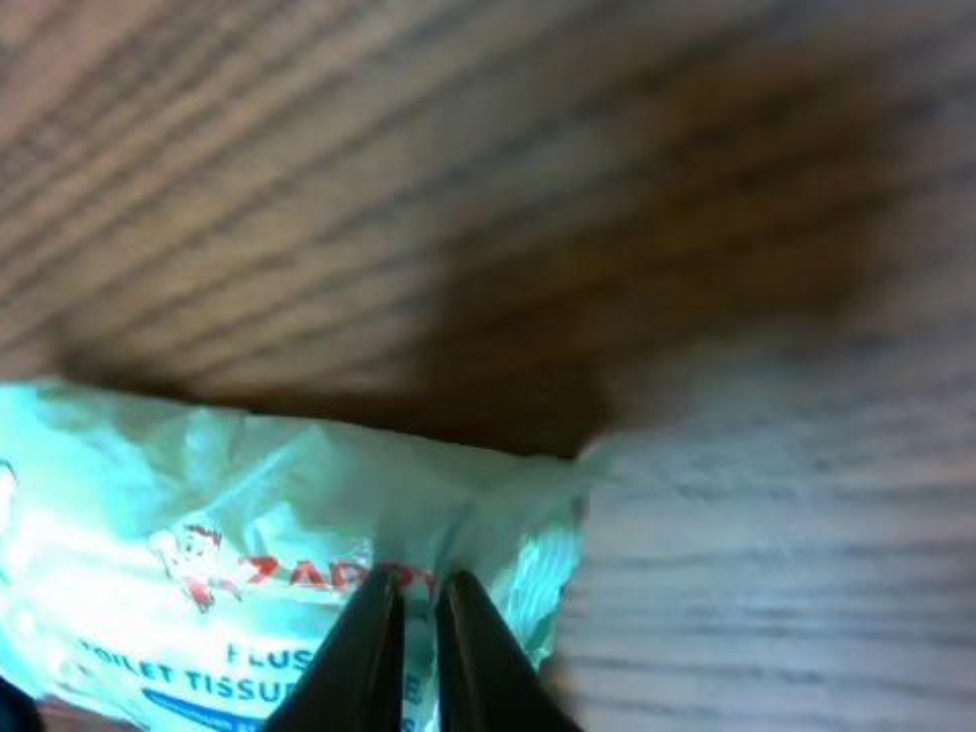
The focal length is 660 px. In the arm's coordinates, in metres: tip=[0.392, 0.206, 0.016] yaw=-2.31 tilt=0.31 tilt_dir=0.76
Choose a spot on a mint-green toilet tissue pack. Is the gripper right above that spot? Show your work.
Mint-green toilet tissue pack: at (226, 550)
Where the gripper would land: (419, 605)
Offset right in the picture ≈ -0.028 m
Offset up in the picture ≈ 0.006 m
Picture right, in the arm's axes = (cos(yaw), sin(yaw)) = (cos(-2.31), sin(-2.31)) = (-0.674, -0.739)
Picture up, in the arm's axes = (-sin(yaw), cos(yaw)) = (0.739, -0.674)
Move = offset right × picture right + offset up × picture up = -0.028 × (-0.674, -0.739) + 0.006 × (0.739, -0.674) = (0.023, 0.017) m
Goal = tip + move = (0.392, 0.206) + (0.023, 0.017) = (0.415, 0.223) m
Distance to move = √(0.023² + 0.017²) = 0.029 m
Lined up (within 0.02 m)? 0.029 ≥ 0.02, so no
